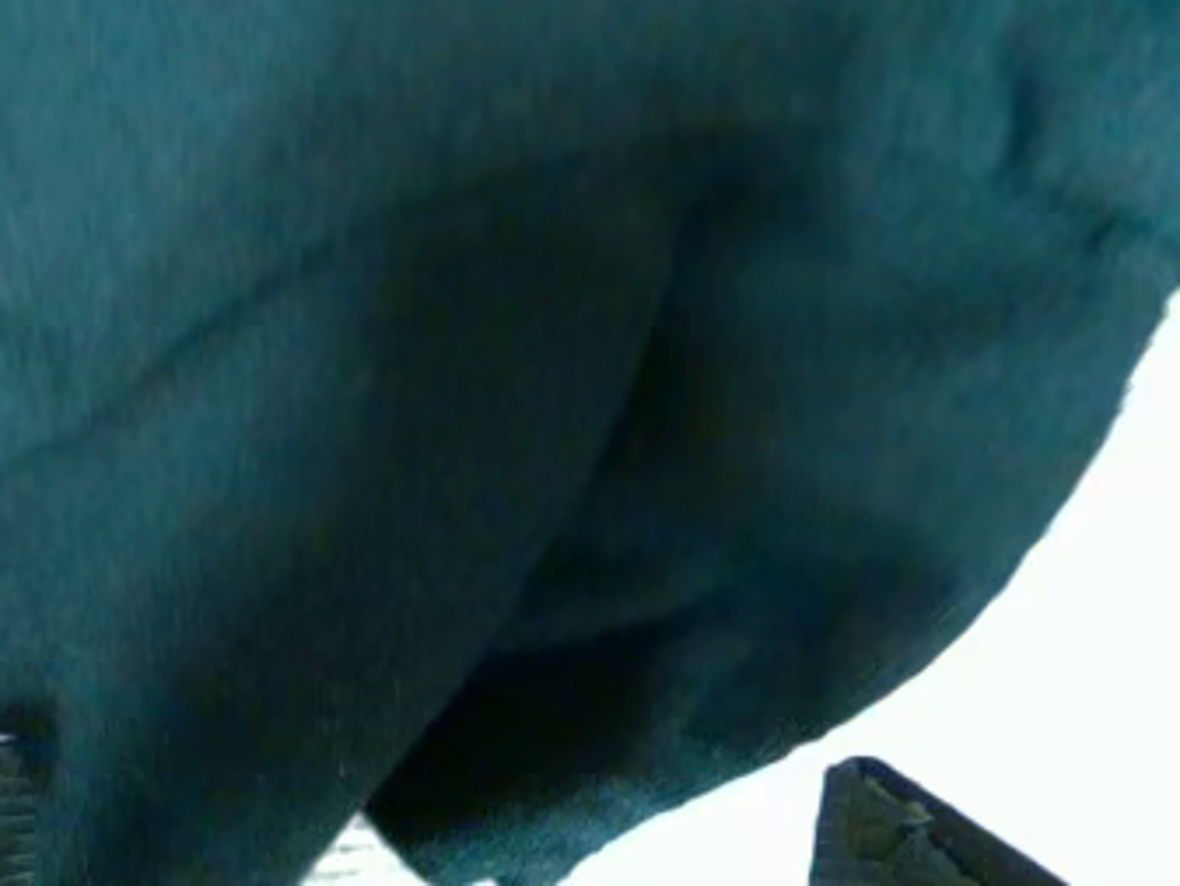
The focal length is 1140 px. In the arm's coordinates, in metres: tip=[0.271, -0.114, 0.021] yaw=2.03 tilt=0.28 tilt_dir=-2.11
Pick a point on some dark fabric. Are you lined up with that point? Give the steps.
Dark fabric: pixel (299, 271)
Where the gripper would land: (456, 693)
Gap right in the image ≈ -0.016 m
Gap up in the image ≈ 0.042 m
Image right, in the arm's axes = (cos(yaw), sin(yaw)) = (cos(2.03), sin(2.03)) = (-0.443, 0.896)
Image up, in the arm's axes = (-sin(yaw), cos(yaw)) = (-0.896, -0.443)
Move = gap right * image right + gap up * image up = -0.016 * (-0.443, 0.896) + 0.042 * (-0.896, -0.443) = (-0.031, -0.033) m
New position = tip + move = (0.271, -0.114) + (-0.031, -0.033) = (0.240, -0.147) m
Length of the move = sqrt((-0.031)^2 + (-0.033)^2) = 0.045 m
Lined up (within 0.02 m)? 0.045 >= 0.02, so no
